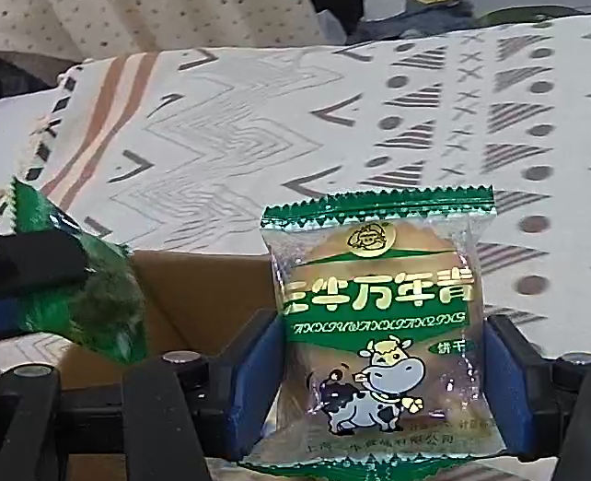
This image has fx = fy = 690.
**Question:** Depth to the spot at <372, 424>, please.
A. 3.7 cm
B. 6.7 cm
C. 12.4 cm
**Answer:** C

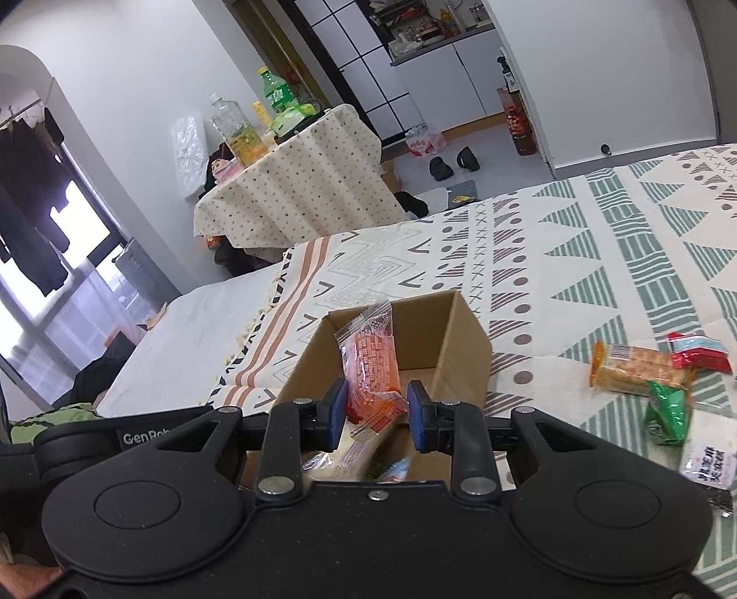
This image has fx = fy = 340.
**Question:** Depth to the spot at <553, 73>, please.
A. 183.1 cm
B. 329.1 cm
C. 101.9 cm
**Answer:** C

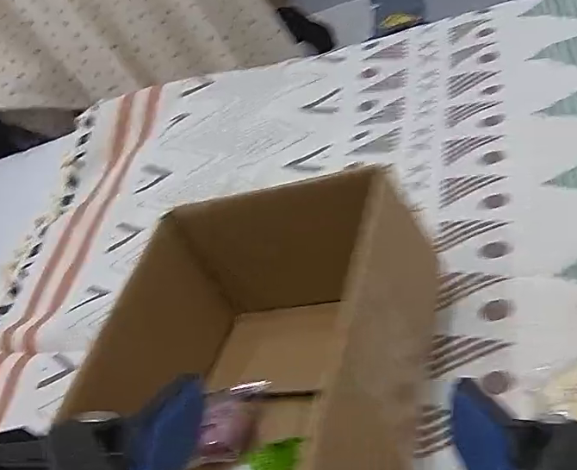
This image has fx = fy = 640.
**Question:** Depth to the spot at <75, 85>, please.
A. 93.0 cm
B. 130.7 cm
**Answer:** A

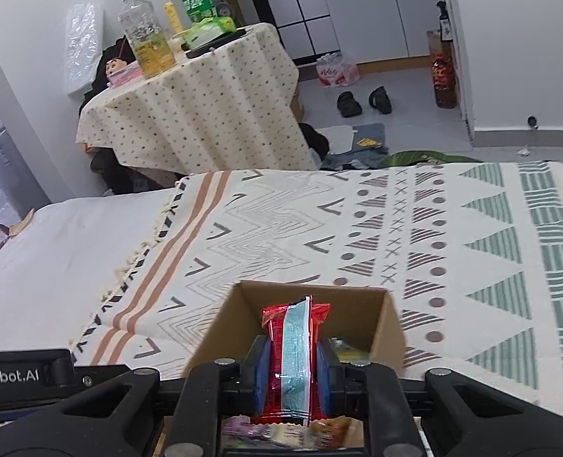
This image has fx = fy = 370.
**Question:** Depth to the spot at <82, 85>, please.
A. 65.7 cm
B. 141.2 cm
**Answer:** B

